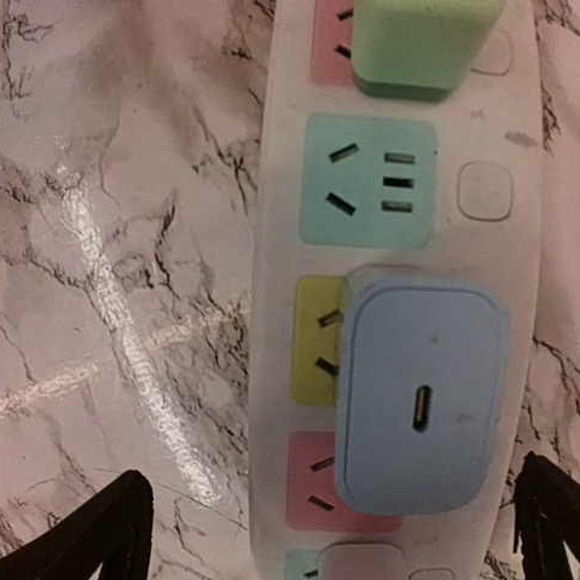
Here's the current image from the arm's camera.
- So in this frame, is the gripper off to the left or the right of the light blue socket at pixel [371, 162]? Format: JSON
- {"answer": "left"}
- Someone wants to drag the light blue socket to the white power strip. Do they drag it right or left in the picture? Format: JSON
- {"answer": "right"}
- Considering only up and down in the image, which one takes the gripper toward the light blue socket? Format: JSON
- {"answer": "up"}
